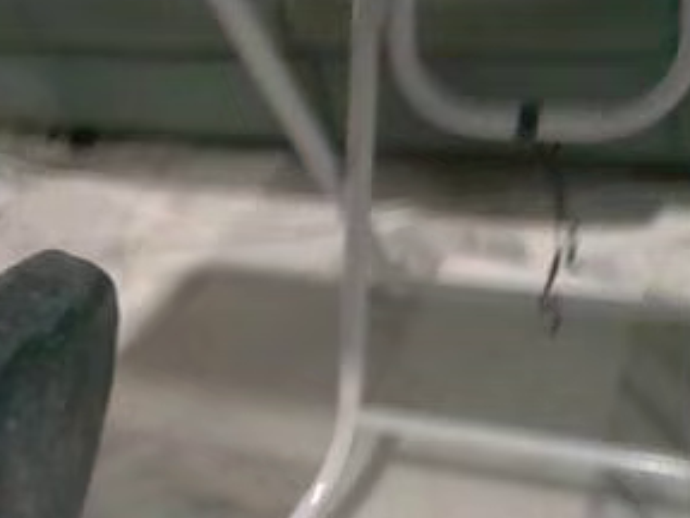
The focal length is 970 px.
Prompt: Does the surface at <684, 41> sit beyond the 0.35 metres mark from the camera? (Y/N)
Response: Y

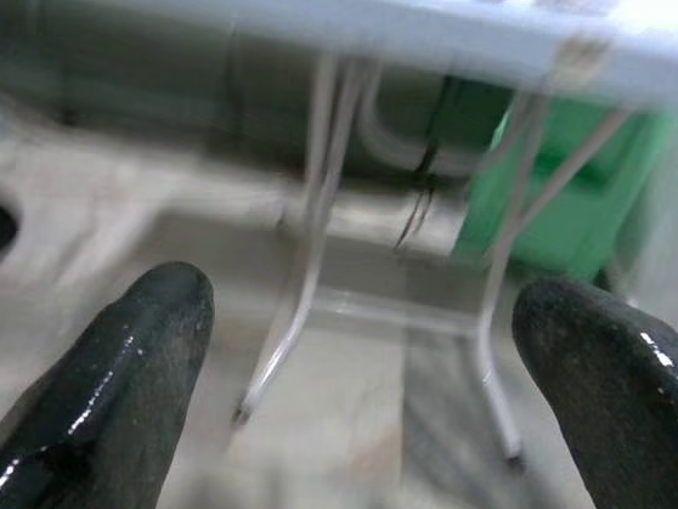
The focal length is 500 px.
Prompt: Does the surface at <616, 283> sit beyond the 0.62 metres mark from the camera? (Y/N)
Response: Y

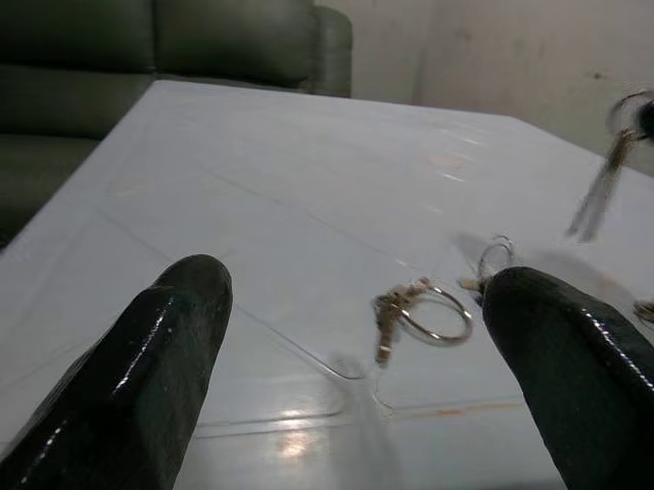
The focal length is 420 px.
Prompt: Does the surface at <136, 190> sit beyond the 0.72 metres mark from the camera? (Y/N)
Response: N

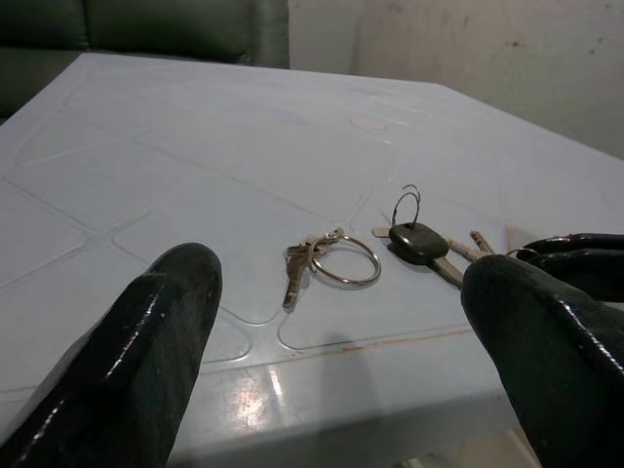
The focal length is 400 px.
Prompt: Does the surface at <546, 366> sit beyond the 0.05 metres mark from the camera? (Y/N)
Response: Y

